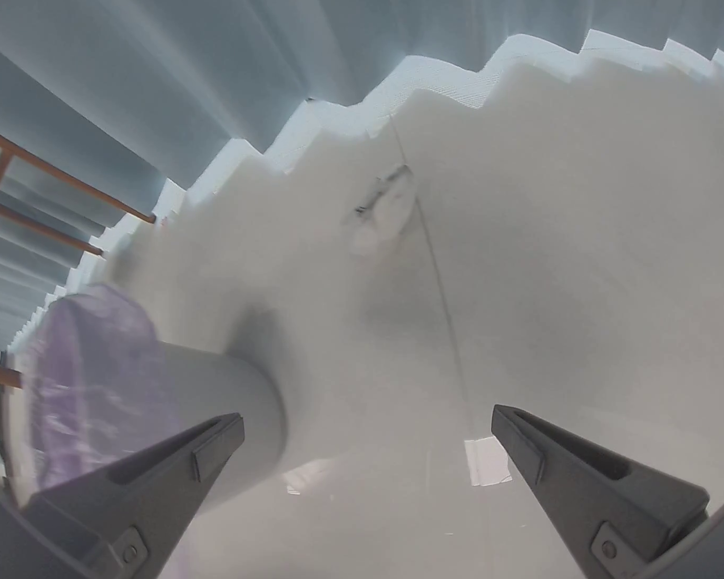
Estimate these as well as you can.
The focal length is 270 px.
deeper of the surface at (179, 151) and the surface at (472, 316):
the surface at (179, 151)
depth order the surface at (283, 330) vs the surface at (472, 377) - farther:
the surface at (283, 330)
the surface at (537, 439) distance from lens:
6.6 cm
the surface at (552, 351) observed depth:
23.9 cm
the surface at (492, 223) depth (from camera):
29.6 cm
